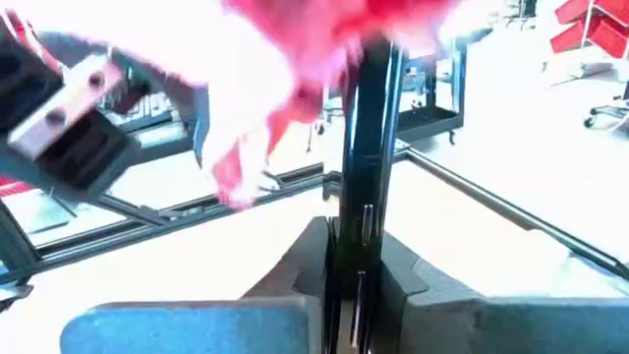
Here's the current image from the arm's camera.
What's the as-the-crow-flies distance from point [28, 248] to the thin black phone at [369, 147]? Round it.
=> Close to 68cm.
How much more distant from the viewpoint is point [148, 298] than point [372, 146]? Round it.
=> Close to 37cm.
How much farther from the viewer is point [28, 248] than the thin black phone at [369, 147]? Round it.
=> Something like 46cm.
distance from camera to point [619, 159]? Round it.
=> Around 220cm.
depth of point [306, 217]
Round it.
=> Approximately 57cm.
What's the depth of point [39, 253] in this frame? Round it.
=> Point [39, 253] sits about 56cm away.
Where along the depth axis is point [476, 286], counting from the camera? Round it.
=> The camera is 38cm from point [476, 286].
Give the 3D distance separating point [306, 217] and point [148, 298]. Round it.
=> roughly 27cm
